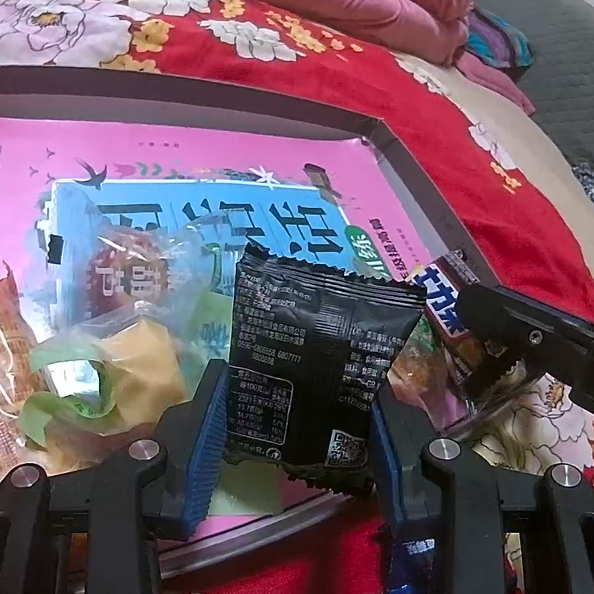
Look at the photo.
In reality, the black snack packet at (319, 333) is 0.040 meters wide.
